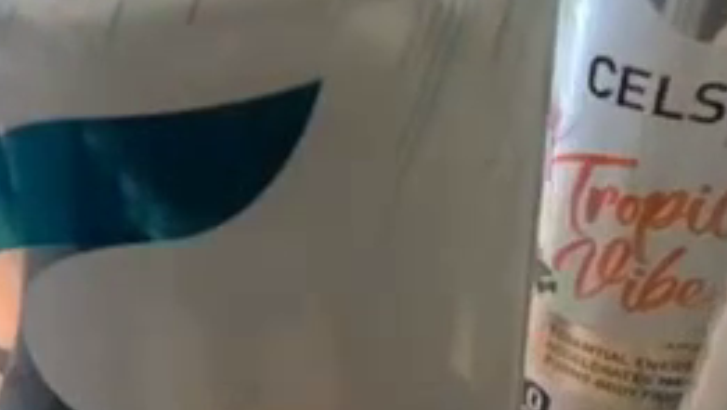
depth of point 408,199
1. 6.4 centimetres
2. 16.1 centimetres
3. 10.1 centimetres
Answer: 1
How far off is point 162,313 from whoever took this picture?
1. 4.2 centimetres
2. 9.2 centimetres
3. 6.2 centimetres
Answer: 3
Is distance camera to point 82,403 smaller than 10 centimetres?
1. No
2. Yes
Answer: 2
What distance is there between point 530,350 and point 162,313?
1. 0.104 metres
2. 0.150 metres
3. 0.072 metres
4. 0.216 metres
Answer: 2
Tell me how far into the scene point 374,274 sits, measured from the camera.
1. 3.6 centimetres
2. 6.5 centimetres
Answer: 2
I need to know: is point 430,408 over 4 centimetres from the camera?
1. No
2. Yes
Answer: 2
